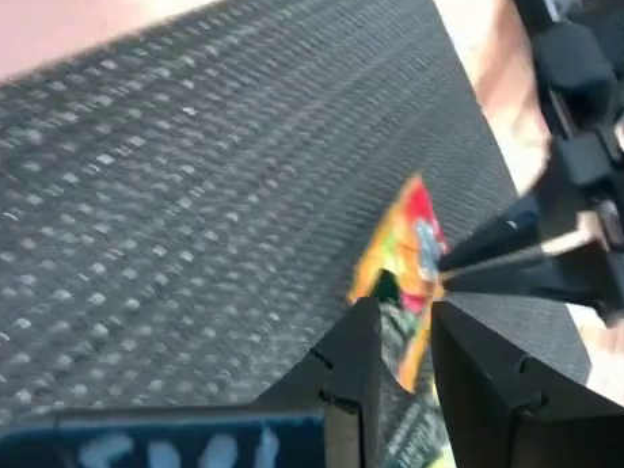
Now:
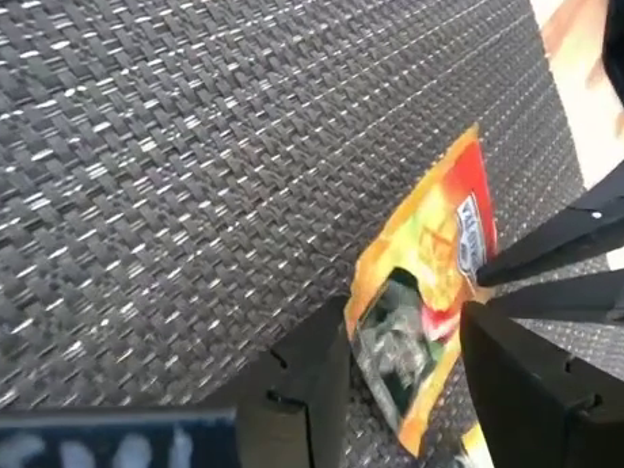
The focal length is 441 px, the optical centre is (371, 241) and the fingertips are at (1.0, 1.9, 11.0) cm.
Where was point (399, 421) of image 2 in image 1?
[397, 369]
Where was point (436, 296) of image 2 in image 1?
[410, 285]
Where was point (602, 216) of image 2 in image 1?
[515, 224]
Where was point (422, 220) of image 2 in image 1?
[394, 237]
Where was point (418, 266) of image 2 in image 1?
[396, 267]
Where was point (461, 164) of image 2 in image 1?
[414, 200]
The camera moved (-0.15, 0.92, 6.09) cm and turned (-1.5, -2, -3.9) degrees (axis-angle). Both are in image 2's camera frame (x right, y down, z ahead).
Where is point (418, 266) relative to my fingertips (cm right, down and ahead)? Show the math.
In image 1: (396, 267)
Lens distortion: too large to triangulate
Depth by eye ~ 12.5 cm
Right of the camera = (x - centre x) * depth / focal length = (418 - 371) * 12.5 / 441 = 1.3 cm
Down from the camera = (y - centre y) * depth / focal length = (266 - 241) * 12.5 / 441 = 0.7 cm
From the fingertips = (right, down, depth) - fingertips = (1.3, 0.7, 12.5) - (1.0, 1.9, 11.0) = (0.3, -1.2, 1.5) cm
Between the fingers? no
